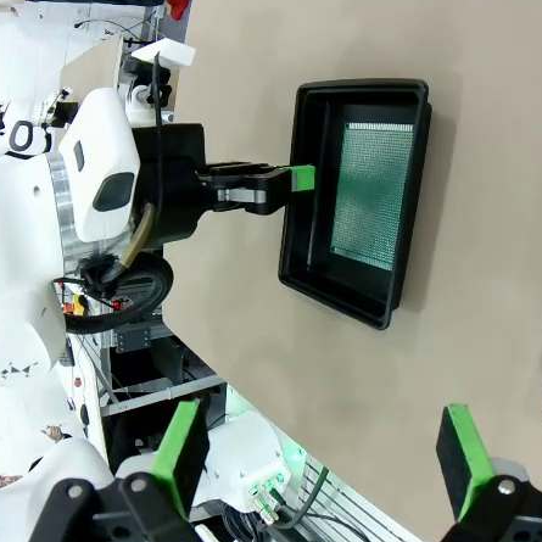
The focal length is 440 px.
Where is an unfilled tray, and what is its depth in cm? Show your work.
Pixel: (361, 130)
Endpoints: (340, 311), (367, 80)
Size in pixels = √((367 - 340)² + (311 - 80)²) = 233 px
True size ≈ 19.1 cm
Distance = focal length × true size / size in pixels = 440 × 19.1 / 233 = 36.1 cm
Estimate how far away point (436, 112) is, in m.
0.306
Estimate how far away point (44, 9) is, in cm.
209.9
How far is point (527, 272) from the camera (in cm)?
27.4
